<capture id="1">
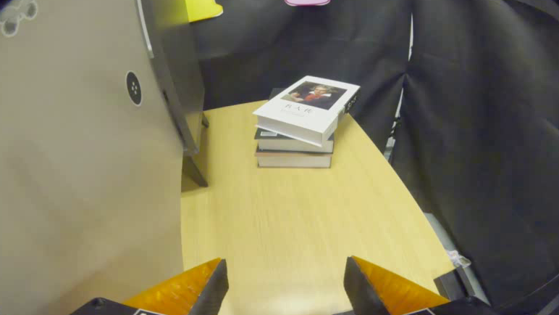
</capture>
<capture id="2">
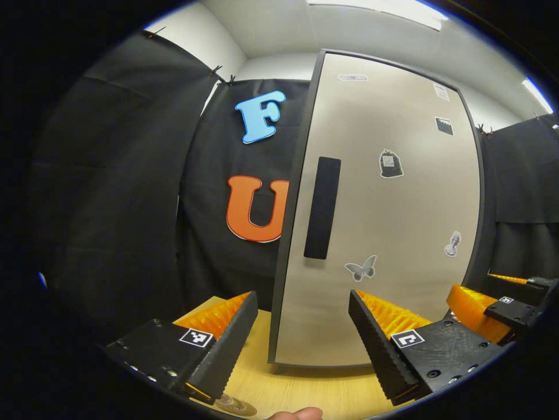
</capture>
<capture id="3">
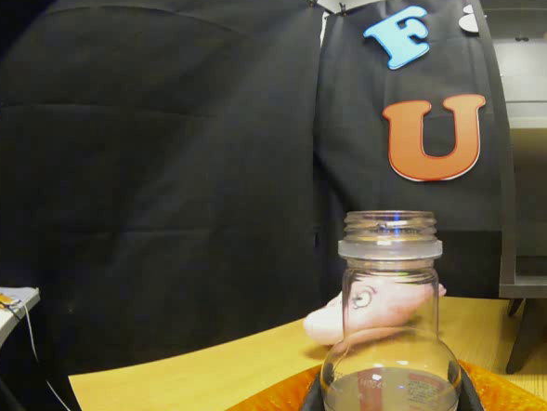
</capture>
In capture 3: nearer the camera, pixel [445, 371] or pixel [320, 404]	pixel [445, 371]
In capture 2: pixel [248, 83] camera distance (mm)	861
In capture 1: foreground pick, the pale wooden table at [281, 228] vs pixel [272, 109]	pale wooden table at [281, 228]
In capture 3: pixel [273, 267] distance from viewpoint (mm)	852
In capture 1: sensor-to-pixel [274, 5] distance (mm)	602
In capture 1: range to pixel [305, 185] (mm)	469
